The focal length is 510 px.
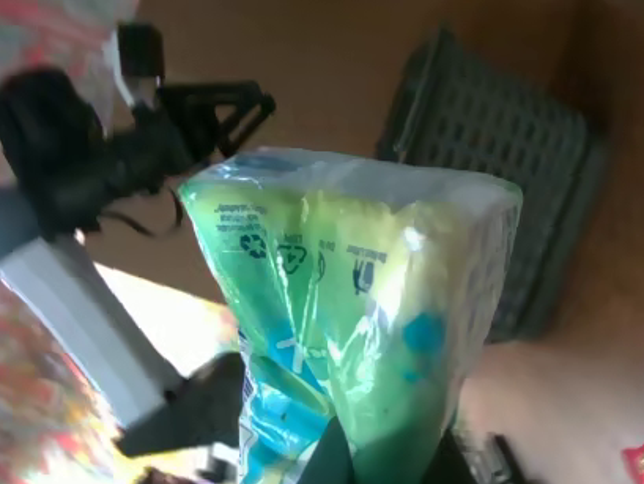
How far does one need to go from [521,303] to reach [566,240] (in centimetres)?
10.8

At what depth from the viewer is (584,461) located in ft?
1.644

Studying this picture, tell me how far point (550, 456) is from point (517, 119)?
0.422m

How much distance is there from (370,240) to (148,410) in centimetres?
47.0

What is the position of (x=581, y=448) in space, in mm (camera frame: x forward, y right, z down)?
(513, 280, 223)

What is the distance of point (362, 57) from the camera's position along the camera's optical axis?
96.9 cm

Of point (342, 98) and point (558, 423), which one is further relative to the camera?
point (342, 98)

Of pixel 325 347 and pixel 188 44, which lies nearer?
pixel 325 347

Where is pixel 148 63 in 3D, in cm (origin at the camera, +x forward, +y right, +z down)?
(45.2, -14.3, -14.9)

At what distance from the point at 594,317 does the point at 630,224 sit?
0.117 metres

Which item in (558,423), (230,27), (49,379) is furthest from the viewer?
(49,379)

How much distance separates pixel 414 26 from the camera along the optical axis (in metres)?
0.956

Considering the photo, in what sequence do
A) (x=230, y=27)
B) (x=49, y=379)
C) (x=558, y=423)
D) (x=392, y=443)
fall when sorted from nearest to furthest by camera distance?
(x=392, y=443) → (x=558, y=423) → (x=230, y=27) → (x=49, y=379)

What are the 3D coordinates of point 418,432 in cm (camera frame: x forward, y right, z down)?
(7.4, 1.4, 2.8)

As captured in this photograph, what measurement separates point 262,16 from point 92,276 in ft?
2.173

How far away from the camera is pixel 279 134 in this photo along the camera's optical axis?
39.30 inches

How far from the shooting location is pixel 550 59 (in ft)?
3.130

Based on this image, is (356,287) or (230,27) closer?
(356,287)

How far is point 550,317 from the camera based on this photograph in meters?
0.659

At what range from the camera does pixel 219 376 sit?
0.480 m

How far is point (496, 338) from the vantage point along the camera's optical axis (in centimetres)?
71.3

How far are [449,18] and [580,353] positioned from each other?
0.676m

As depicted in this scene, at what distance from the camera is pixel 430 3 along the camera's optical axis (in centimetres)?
95.0
